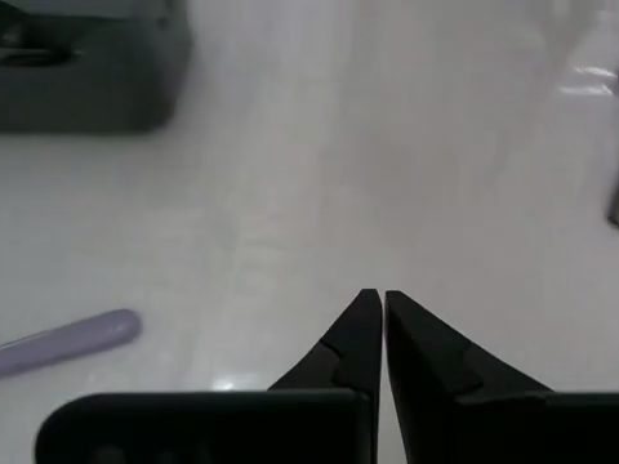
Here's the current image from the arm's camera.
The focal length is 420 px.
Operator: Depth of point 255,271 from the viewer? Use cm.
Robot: 24.6 centimetres
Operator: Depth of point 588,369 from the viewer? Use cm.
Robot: 21.6 centimetres
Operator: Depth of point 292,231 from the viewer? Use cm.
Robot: 25.9 centimetres
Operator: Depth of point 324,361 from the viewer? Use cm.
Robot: 6.8 centimetres
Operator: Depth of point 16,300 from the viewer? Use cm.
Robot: 23.7 centimetres
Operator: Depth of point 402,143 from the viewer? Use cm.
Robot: 29.4 centimetres
